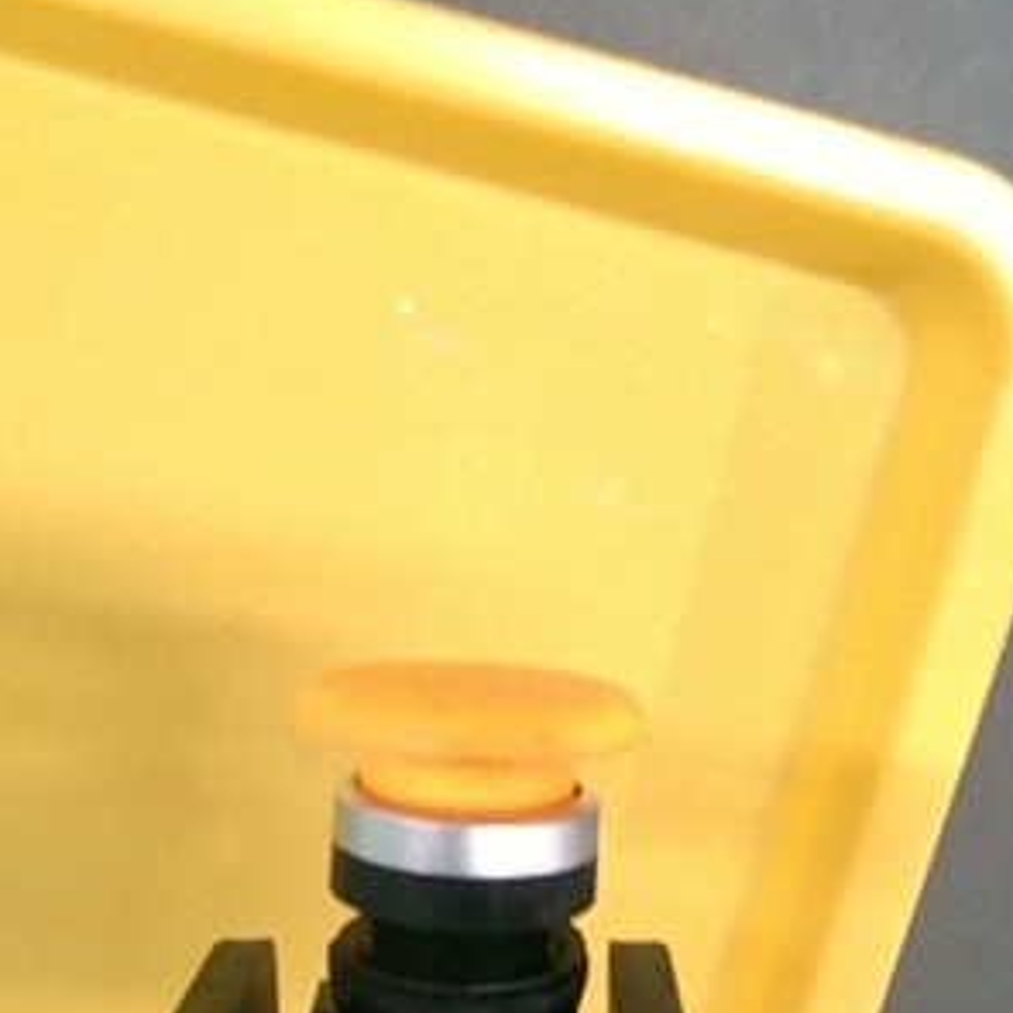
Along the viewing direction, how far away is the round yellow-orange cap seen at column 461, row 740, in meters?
approx. 0.14 m
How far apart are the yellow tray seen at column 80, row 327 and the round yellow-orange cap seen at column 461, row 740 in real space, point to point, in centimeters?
approx. 15 cm
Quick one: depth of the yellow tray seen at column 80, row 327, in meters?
approx. 0.25 m
